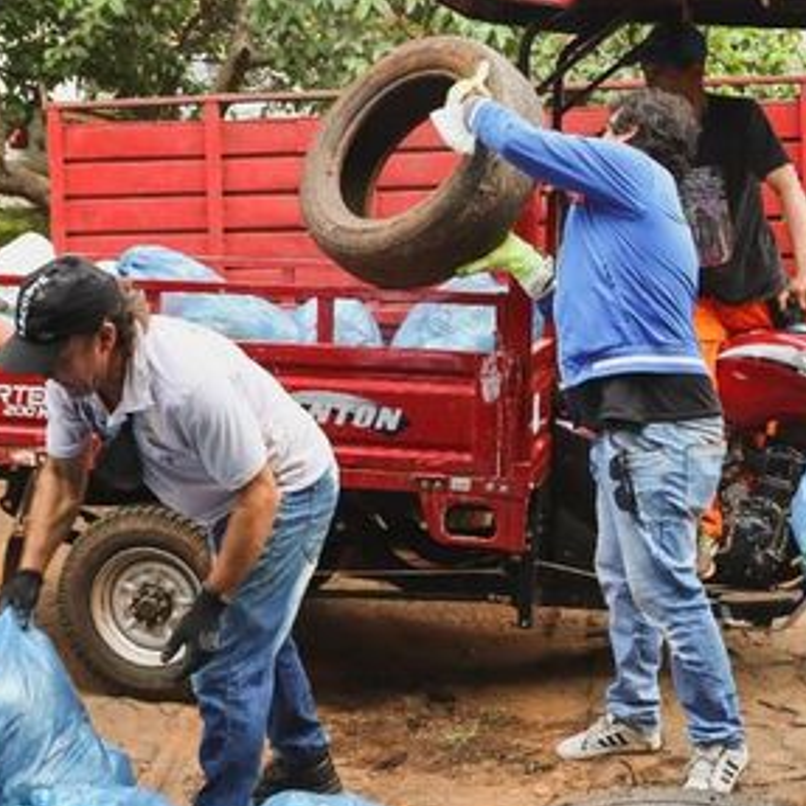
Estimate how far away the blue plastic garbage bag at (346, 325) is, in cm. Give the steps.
Endpoints: (295, 323), (379, 323)
True size ~ 27.8 cm
Size in the image = 379 - 295 = 84 px
Focal length ~ 1650 px
Depth = focal length * true size / size in the image = 1650 * 27.8 / 84 = 546.1 cm
